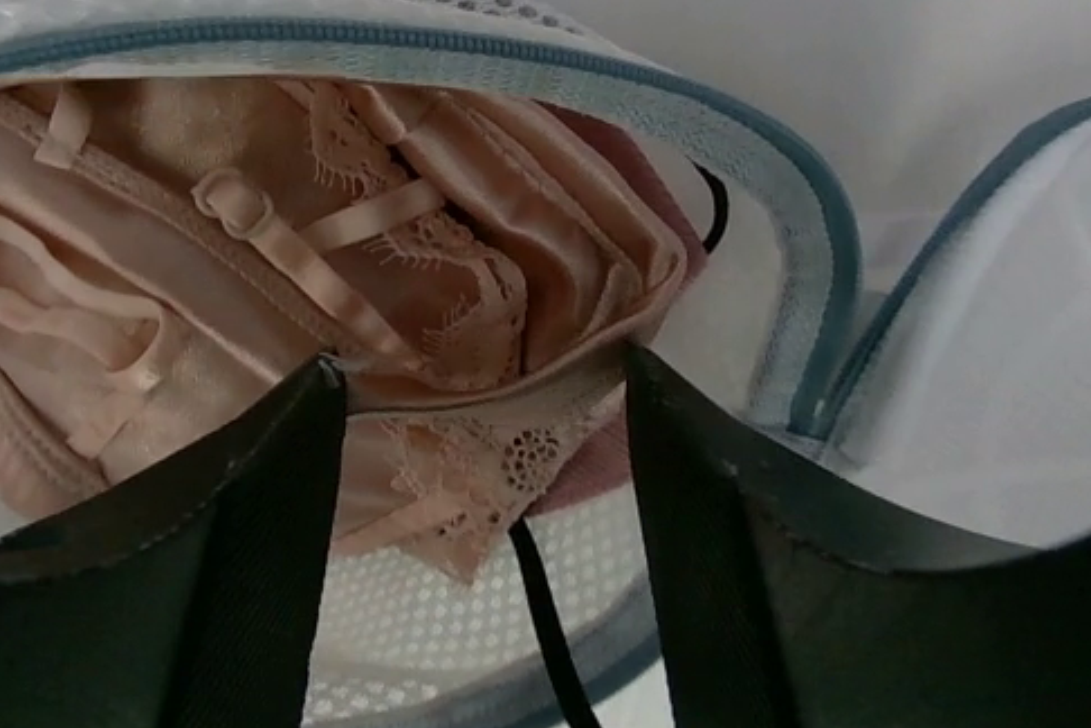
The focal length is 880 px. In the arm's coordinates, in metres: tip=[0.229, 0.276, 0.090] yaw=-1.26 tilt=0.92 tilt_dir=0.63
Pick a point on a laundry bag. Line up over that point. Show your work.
Laundry bag: at (1, 37)
Where the gripper would land: (495, 365)
Gap right in the picture ~ -0.043 m
Gap up in the picture ~ 0.049 m
Picture right, in the arm's axes = (cos(yaw), sin(yaw)) = (cos(-1.26), sin(-1.26)) = (0.306, -0.952)
Picture up, in the arm's axes = (-sin(yaw), cos(yaw)) = (0.952, 0.306)
Move = gap right * picture right + gap up * picture up = -0.043 * (0.306, -0.952) + 0.049 * (0.952, 0.306) = (0.033, 0.056) m
Target = tip + move = (0.229, 0.276) + (0.033, 0.056) = (0.262, 0.332) m
Distance to move = sqrt(0.033**2 + 0.056**2) = 0.065 m
Already lined up (within 0.02 m)? 0.065 >= 0.02, so no
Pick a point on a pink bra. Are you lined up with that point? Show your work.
Pink bra: at (111, 257)
Where the gripper would land: (495, 365)
Gap right in the picture ~ -0.052 m
Gap up in the picture ~ 0.020 m
Picture right, in the arm's axes = (cos(yaw), sin(yaw)) = (cos(-1.26), sin(-1.26)) = (0.306, -0.952)
Picture up, in the arm's axes = (-sin(yaw), cos(yaw)) = (0.952, 0.306)
Move = gap right * picture right + gap up * picture up = -0.052 * (0.306, -0.952) + 0.020 * (0.952, 0.306) = (0.003, 0.056) m
Target = tip + move = (0.229, 0.276) + (0.003, 0.056) = (0.232, 0.332) m
Distance to move = sqrt(0.003**2 + 0.056**2) = 0.056 m
Lined up (within 0.02 m)? 0.056 >= 0.02, so no
